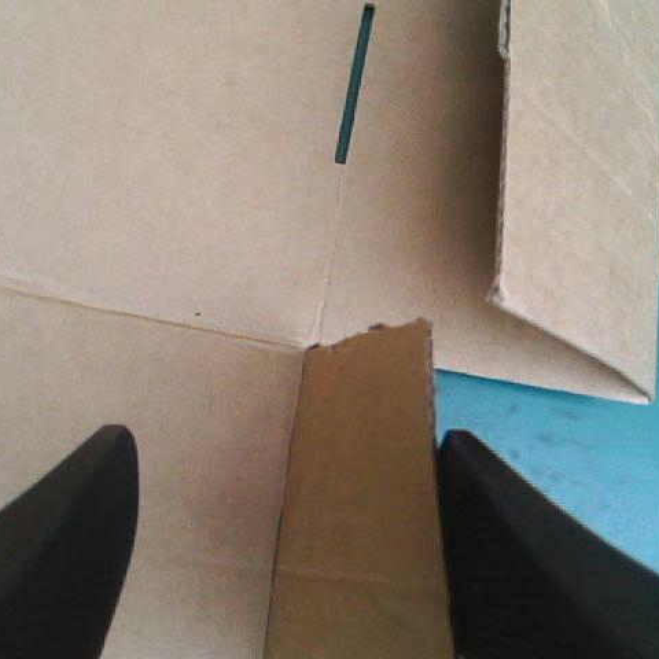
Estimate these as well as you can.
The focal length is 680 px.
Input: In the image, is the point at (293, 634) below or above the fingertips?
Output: below
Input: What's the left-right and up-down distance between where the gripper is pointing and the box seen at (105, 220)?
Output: 2.1 in to the left, then 0.9 in up
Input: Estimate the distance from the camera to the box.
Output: 7.9 in
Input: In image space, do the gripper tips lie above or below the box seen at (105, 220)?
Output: below
